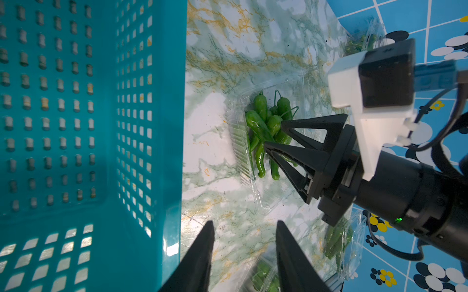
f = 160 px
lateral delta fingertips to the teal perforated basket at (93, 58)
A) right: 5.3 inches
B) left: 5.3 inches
B) left: 5.3 inches
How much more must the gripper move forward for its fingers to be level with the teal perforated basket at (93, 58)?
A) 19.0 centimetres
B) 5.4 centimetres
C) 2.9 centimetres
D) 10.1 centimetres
D) 10.1 centimetres
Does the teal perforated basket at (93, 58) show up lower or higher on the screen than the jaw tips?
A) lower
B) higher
B) higher
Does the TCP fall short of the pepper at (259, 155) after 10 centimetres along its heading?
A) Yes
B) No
A) Yes
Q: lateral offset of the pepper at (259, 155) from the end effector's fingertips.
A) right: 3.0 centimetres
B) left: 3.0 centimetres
A) right: 3.0 centimetres
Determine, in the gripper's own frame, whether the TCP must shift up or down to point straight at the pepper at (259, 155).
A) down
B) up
A) down
